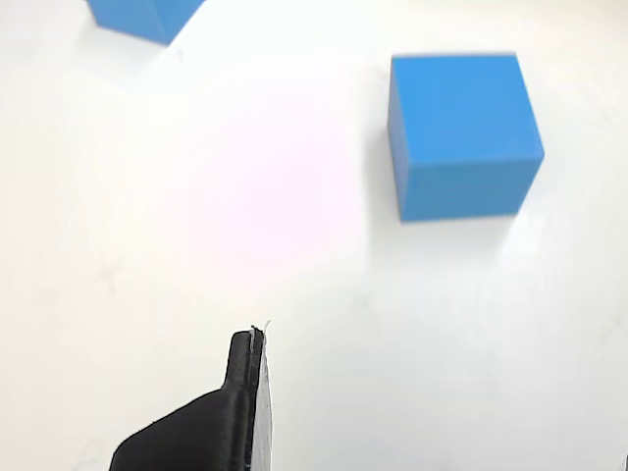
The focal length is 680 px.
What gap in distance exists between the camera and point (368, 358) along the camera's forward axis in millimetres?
249

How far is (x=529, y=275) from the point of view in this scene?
10.20 inches

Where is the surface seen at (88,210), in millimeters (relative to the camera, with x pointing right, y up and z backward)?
(-106, 12, -278)

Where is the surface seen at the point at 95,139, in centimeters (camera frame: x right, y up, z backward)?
(-10.9, 4.6, -29.3)

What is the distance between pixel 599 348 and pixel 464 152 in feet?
0.320

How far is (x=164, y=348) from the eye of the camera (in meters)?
0.252

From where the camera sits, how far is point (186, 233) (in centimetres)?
27.1

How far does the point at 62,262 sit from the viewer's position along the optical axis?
0.880ft

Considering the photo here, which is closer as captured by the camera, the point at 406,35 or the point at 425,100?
the point at 425,100

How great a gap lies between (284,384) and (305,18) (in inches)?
6.90

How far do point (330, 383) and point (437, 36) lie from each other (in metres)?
0.170

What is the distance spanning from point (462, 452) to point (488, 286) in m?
0.067

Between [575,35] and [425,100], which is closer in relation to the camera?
[425,100]

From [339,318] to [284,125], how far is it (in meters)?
0.090

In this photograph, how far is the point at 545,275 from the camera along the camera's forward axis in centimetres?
25.9

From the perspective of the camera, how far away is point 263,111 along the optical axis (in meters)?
0.293

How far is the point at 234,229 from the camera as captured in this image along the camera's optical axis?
0.271 meters

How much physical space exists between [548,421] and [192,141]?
0.188 metres

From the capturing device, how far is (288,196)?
0.276 m

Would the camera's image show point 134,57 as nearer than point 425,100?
No

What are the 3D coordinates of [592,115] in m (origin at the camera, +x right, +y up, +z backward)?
(0.121, 0.057, -0.288)
